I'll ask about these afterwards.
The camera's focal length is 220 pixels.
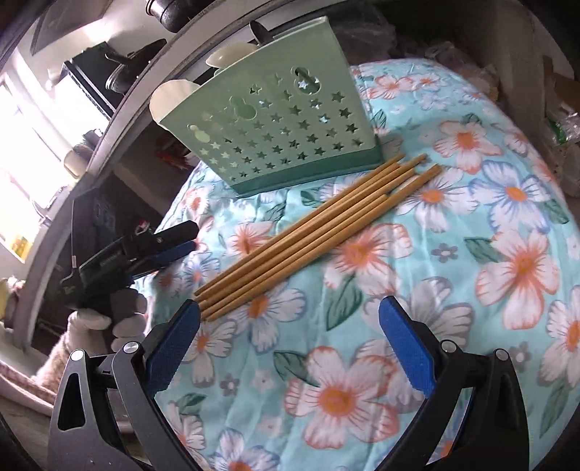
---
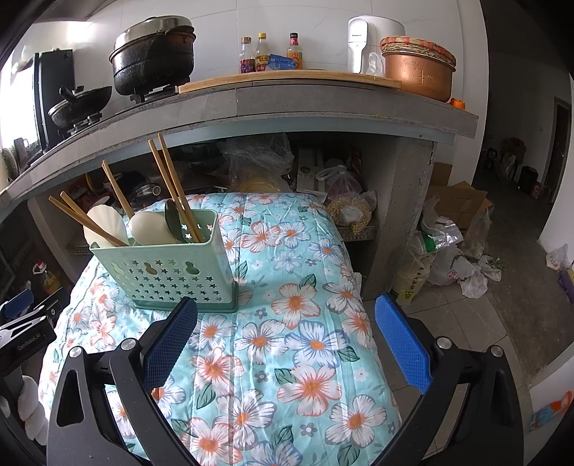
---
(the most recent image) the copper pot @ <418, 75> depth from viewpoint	34 cm
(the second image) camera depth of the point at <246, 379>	22 cm
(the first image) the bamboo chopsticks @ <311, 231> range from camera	18 cm
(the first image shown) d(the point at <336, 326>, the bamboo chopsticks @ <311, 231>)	8 cm
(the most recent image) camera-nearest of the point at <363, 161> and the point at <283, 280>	the point at <283, 280>
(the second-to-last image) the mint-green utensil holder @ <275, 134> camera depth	18 cm
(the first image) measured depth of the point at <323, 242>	17 cm
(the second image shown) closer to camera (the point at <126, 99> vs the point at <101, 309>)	the point at <101, 309>
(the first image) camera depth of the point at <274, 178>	24 cm
